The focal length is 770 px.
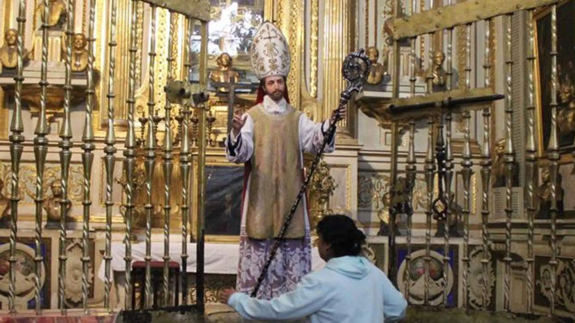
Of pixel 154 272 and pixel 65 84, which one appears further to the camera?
pixel 154 272

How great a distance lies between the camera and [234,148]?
477cm

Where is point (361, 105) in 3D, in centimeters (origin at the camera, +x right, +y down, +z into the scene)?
(91, -69, 947)

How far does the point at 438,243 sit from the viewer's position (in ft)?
27.6

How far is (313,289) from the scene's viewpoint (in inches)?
117

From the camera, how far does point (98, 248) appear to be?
8188 mm

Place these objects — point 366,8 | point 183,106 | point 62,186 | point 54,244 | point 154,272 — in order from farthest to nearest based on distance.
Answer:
point 366,8 → point 54,244 → point 154,272 → point 183,106 → point 62,186

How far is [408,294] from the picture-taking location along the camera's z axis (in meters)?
5.50

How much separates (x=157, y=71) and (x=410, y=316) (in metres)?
5.58

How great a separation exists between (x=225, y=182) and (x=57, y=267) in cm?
202

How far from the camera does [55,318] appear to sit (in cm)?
386

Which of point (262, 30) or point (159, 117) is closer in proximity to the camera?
point (262, 30)

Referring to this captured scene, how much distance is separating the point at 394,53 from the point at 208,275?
133 inches

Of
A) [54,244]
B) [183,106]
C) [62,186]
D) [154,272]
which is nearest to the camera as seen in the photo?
[62,186]

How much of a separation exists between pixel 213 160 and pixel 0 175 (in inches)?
96.8

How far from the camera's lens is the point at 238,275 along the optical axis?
4855 millimetres

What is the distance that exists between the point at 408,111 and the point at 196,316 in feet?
7.28

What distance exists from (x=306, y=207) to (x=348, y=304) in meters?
1.96

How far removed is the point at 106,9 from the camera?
942cm

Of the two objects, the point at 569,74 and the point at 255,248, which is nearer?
the point at 255,248

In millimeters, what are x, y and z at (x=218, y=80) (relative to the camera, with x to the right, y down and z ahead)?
(-821, -974, 9211)

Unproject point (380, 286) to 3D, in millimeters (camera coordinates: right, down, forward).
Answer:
(379, 510, 3139)

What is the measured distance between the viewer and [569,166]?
27.2 feet
